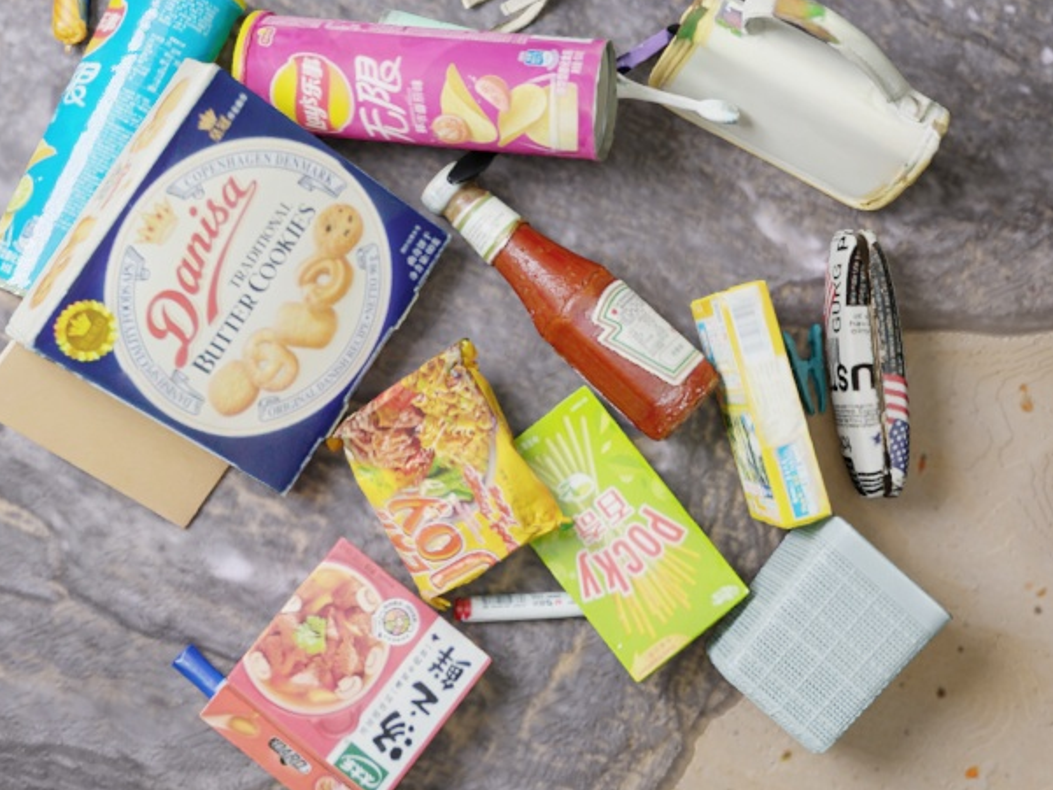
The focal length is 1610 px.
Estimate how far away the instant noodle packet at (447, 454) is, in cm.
92.4
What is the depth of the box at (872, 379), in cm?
96.6
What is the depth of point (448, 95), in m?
0.883
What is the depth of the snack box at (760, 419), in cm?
94.4
